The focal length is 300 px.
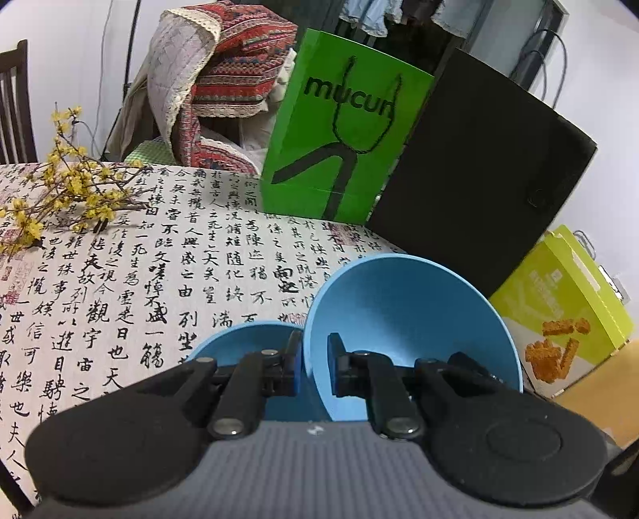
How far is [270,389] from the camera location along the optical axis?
3.74 inches

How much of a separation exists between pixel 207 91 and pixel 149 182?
1.673 feet

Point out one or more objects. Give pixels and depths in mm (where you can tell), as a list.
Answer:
- smaller blue bowl (243, 347)
- black bag (479, 179): 372 mm
- large blue bowl (407, 319): 222 mm
- calligraphy cloth (159, 260): 319 mm

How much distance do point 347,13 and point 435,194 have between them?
2.260 meters

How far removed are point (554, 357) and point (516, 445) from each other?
444 mm

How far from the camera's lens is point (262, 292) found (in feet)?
1.115

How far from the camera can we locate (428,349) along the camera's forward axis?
8.60 inches

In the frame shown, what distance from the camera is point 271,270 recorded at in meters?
0.367

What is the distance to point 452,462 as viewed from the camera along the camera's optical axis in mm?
44

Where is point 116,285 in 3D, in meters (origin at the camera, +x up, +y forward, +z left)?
(-0.021, 0.274, 0.220)

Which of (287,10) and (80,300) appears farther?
(287,10)

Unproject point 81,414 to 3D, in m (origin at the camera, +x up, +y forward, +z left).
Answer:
(-0.036, 0.049, 0.058)

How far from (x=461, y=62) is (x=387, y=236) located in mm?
307

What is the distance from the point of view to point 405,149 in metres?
0.400

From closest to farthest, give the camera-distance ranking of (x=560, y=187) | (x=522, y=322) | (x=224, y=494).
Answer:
(x=224, y=494) < (x=560, y=187) < (x=522, y=322)

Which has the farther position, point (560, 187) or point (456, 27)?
point (456, 27)

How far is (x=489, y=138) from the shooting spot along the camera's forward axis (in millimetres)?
336

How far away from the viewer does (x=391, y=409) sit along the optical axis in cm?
6.6
